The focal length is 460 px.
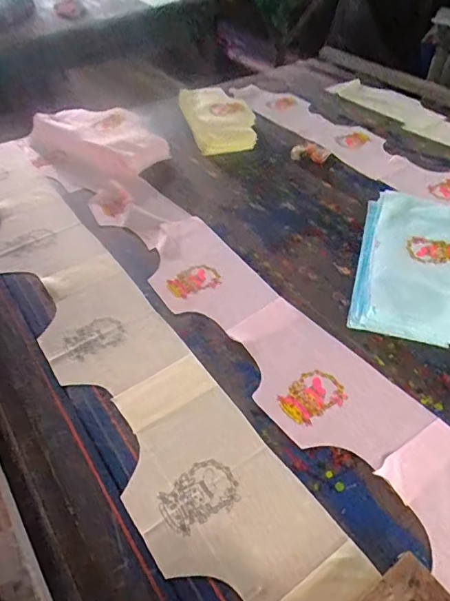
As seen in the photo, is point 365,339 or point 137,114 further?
point 137,114

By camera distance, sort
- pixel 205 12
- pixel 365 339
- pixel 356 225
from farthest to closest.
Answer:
1. pixel 205 12
2. pixel 356 225
3. pixel 365 339

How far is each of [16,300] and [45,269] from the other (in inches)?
3.85

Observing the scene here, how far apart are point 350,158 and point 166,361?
63.1 centimetres

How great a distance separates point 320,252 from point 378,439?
34.2 cm

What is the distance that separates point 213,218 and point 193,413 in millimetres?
398

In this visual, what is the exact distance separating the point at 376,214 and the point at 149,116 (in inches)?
21.38

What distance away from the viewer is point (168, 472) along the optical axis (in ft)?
1.703

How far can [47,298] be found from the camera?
2.258ft

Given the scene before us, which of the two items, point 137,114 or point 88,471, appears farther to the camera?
point 137,114

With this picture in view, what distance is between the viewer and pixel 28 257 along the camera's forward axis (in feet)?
2.543

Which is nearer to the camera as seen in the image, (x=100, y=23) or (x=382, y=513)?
(x=382, y=513)

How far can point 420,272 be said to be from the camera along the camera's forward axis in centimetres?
68.2

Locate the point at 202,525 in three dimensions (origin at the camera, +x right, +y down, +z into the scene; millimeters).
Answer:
(-23, 231, 478)

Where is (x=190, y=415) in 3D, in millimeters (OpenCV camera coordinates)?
(-43, 141, 571)

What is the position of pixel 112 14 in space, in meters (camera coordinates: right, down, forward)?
(-0.360, -0.914, 1.486)

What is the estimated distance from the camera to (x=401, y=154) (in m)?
0.987

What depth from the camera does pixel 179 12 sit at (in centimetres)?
161.0

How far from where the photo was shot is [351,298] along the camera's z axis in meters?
0.686

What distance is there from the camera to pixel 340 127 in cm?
109.5

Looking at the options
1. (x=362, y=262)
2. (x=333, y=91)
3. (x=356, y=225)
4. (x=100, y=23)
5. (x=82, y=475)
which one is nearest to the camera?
(x=82, y=475)

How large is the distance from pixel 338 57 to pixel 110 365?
1219 mm

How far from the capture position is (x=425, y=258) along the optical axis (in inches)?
27.57
